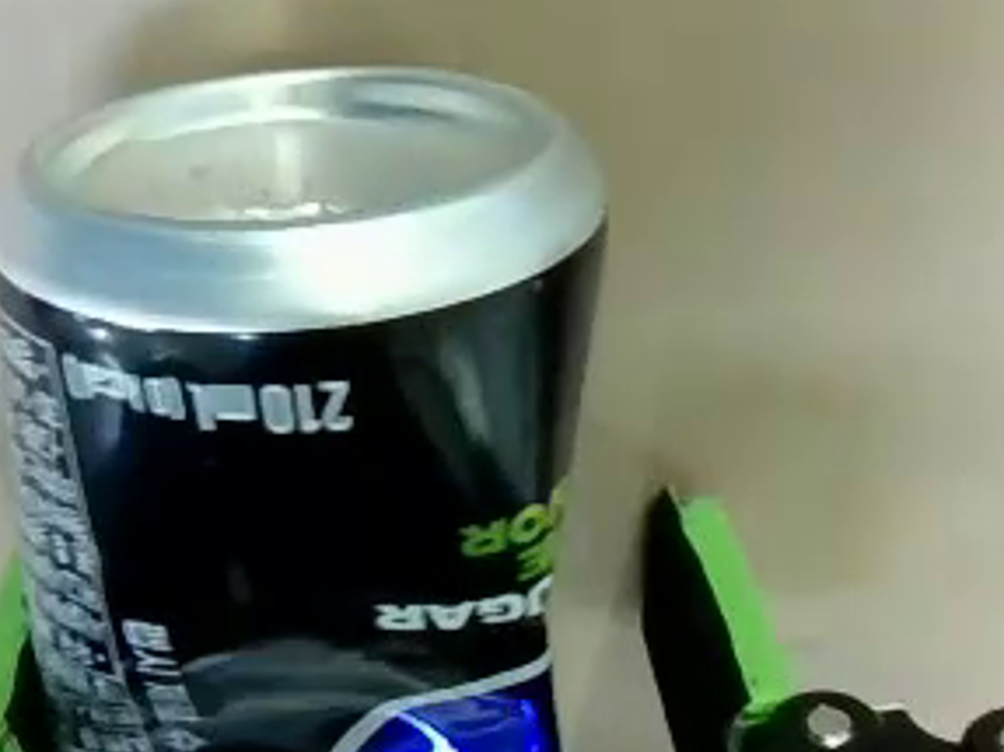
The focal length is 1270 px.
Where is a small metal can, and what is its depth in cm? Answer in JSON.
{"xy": [295, 295], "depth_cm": 8.6}
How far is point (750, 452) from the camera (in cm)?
14.1
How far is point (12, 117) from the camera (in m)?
0.126
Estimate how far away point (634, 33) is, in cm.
12.1
